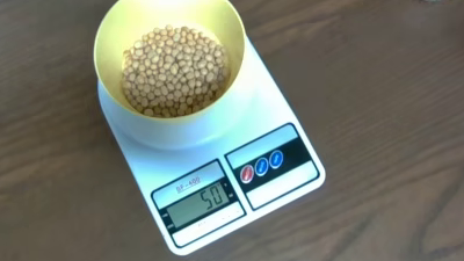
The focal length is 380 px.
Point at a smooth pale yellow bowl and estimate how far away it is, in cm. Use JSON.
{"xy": [181, 2], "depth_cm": 31.5}
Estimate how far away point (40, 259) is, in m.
0.348
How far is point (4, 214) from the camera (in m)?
0.360
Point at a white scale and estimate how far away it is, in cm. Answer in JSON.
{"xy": [215, 183], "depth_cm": 32.8}
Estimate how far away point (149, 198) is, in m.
0.329
